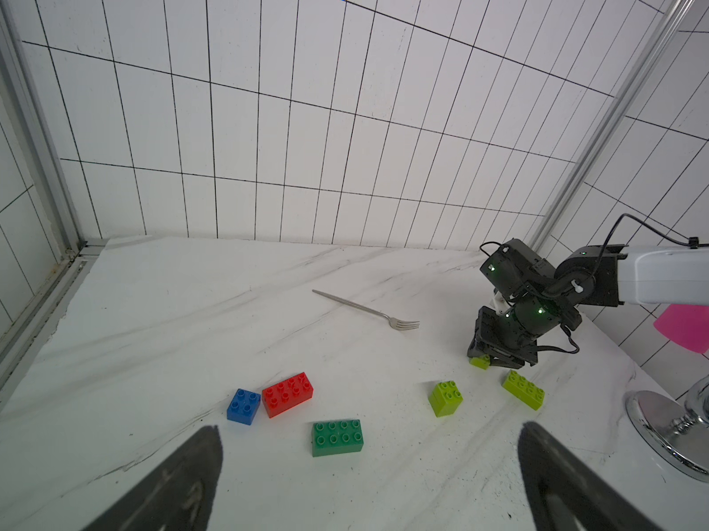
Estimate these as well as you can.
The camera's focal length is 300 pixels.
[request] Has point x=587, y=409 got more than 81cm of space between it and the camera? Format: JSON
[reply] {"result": false}
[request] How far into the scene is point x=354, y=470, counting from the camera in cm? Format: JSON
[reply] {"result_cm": 36.5}
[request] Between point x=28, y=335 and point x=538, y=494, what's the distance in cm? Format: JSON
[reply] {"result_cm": 61.2}
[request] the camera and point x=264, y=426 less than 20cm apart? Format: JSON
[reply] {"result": false}
